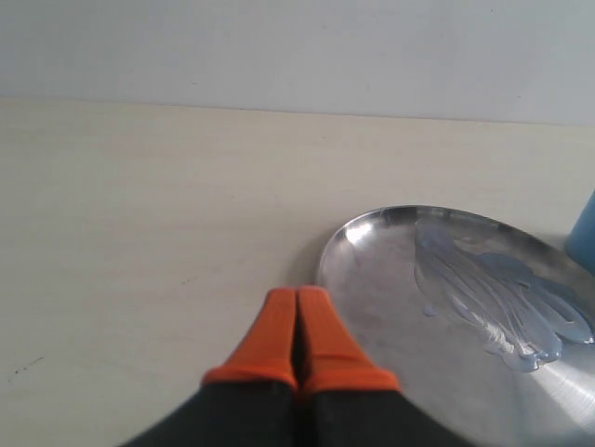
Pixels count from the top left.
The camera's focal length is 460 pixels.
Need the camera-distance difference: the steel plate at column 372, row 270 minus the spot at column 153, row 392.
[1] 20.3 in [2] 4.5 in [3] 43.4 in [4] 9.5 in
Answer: [2] 4.5 in
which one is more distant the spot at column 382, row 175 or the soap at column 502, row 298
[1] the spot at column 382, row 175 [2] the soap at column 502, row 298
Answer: [1] the spot at column 382, row 175
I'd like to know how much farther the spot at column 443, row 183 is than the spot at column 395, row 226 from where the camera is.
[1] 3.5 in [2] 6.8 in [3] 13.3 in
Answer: [1] 3.5 in
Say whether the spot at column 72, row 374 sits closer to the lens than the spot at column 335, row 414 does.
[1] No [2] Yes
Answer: [1] No
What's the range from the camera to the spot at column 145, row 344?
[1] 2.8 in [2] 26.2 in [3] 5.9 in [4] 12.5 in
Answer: [4] 12.5 in
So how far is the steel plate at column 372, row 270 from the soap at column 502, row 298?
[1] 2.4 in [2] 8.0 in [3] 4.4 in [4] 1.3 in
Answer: [3] 4.4 in
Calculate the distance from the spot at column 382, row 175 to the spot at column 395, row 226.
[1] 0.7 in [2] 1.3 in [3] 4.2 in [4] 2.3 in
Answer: [3] 4.2 in
